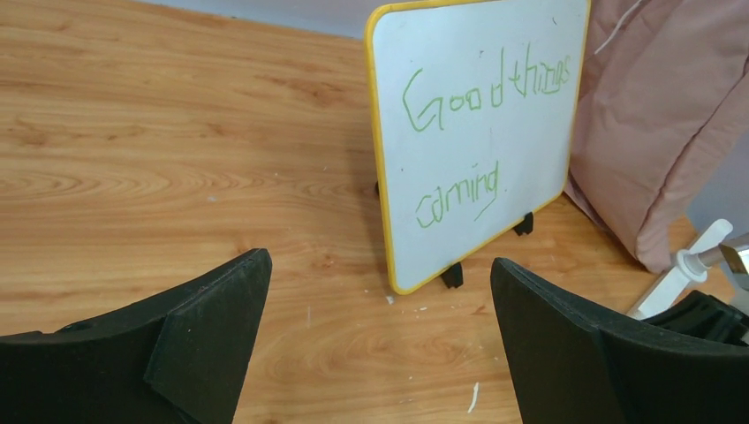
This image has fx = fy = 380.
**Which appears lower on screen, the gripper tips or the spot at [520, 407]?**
the spot at [520, 407]

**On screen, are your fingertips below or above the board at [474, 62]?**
below

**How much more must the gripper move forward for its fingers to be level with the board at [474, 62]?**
27.0cm

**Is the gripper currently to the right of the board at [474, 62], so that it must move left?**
no

